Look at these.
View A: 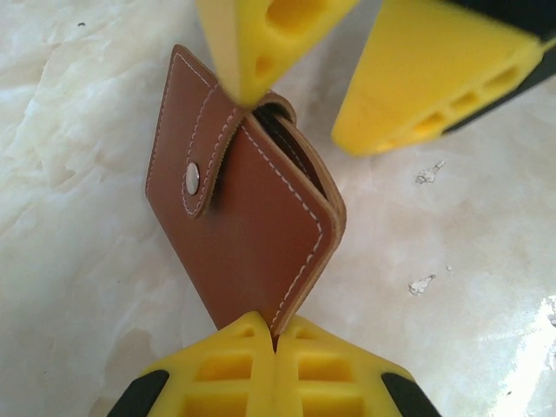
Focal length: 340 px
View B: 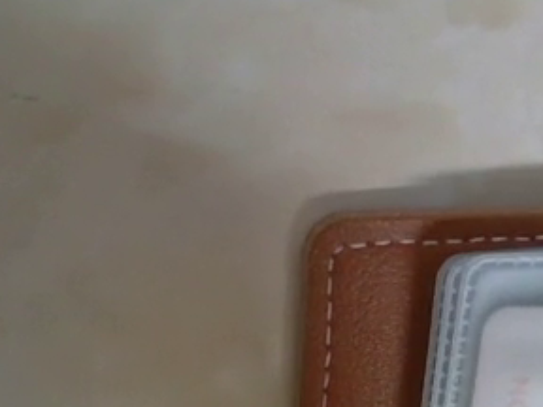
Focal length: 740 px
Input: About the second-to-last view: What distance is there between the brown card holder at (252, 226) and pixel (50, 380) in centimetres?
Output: 12.7
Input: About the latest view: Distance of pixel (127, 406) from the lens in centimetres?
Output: 8.4
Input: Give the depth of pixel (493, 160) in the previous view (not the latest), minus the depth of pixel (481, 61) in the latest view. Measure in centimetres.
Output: 7.2
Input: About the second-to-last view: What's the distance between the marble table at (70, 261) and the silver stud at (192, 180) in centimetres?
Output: 10.1
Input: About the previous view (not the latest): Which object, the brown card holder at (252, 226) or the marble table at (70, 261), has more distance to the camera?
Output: marble table
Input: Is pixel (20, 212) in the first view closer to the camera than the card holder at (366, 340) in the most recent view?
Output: no
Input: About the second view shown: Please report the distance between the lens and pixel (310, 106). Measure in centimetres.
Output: 8.2
